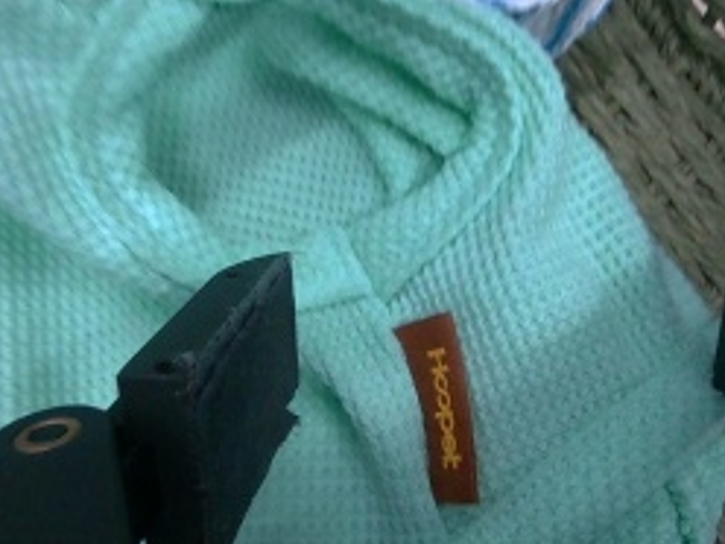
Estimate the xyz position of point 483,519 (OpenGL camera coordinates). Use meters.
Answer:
(0.018, -0.036, -0.092)

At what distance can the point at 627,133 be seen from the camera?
13.0cm

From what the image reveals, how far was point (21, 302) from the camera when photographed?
10.8cm

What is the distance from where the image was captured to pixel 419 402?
96 millimetres

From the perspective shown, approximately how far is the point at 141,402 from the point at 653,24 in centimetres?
12.5

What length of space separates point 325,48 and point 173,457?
0.074 metres

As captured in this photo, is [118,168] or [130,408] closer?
[130,408]

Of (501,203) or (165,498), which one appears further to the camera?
(501,203)

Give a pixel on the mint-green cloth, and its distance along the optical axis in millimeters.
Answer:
(273, 153), 111 millimeters

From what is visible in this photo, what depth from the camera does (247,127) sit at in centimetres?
12.0

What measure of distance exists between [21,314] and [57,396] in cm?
1.4

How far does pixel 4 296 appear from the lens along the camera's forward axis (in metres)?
0.108

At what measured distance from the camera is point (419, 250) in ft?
0.322

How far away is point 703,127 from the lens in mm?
128

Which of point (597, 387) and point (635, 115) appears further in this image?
point (635, 115)

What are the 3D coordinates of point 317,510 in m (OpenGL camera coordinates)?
(-0.006, -0.036, -0.097)

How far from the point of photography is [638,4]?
0.429 feet

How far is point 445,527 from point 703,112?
0.332 ft
